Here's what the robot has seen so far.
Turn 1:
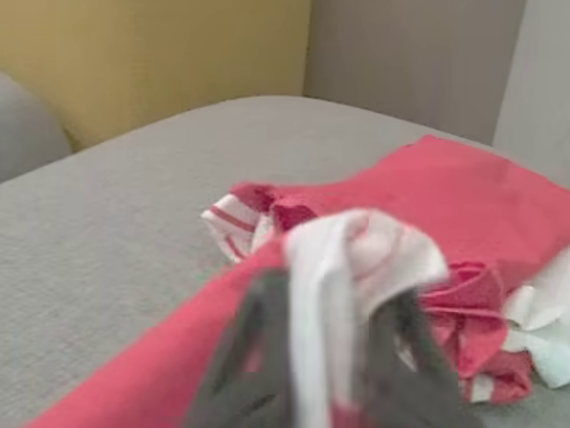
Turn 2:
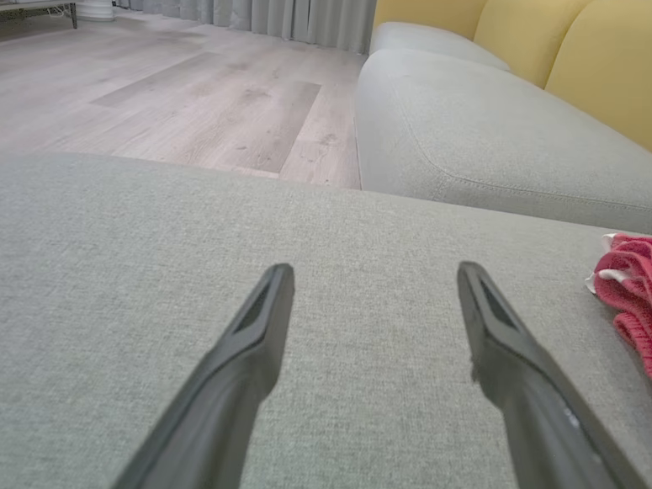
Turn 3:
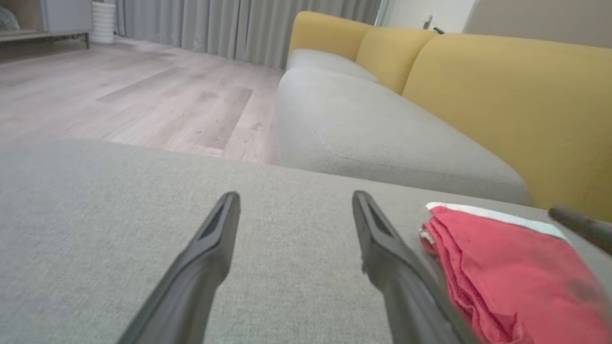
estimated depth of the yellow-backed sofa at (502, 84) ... 912 mm.
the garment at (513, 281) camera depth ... 208 mm.
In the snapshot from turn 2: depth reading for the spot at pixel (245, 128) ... 1519 mm.
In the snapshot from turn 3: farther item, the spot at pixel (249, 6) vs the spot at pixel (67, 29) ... The spot at pixel (249, 6).
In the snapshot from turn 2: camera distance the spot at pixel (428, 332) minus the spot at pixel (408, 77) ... -754 mm.
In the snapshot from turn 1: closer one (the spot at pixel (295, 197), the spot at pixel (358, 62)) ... The spot at pixel (295, 197).
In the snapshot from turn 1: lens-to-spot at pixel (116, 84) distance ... 682 mm.
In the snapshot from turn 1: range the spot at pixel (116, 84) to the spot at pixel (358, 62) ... 324 mm.
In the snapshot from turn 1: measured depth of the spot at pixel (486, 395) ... 266 mm.
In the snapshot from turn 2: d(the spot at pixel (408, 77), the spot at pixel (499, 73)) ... 455 mm.
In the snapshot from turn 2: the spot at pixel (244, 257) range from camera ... 252 mm.
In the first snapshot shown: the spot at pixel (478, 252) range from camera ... 309 mm.
